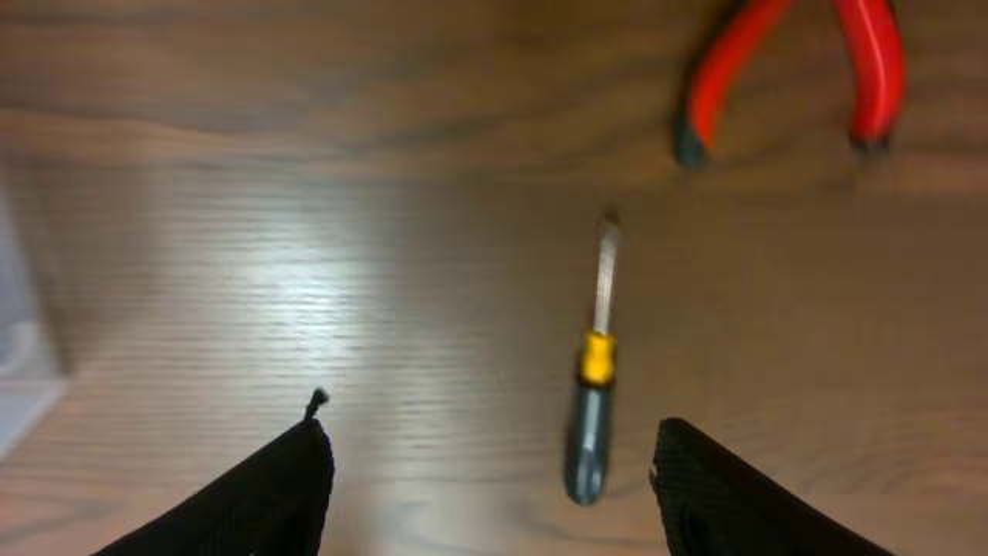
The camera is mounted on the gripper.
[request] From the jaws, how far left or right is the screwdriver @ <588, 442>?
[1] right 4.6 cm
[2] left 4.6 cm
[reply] 1
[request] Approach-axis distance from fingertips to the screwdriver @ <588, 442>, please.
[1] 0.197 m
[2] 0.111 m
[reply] 2
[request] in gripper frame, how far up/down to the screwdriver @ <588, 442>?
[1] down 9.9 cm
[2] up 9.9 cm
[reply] 1
